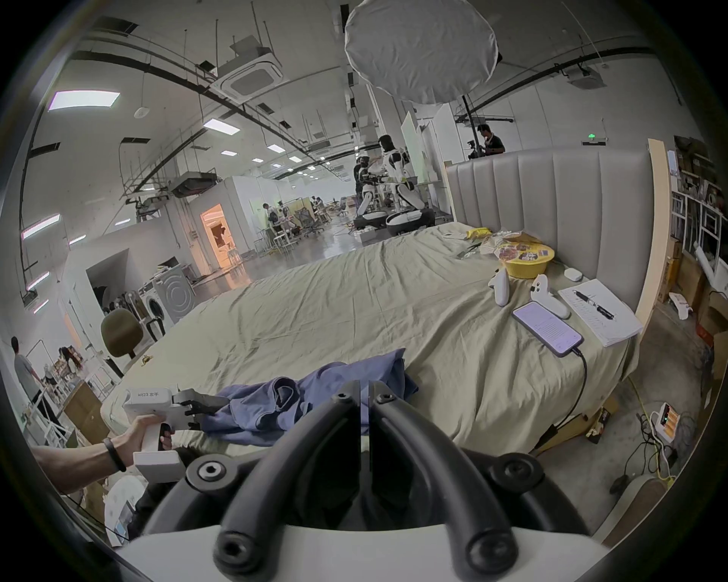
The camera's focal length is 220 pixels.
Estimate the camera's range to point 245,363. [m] Around 0.506 m.
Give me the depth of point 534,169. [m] Around 0.456 m.
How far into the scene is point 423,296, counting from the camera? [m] Around 0.581 m.
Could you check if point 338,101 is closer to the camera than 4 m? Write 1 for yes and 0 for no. 0
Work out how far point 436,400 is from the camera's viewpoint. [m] Around 0.294 m.
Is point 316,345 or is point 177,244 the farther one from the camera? Point 177,244.
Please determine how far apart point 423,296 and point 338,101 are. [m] Around 8.538 m.
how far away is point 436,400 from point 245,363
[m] Around 0.484 m.
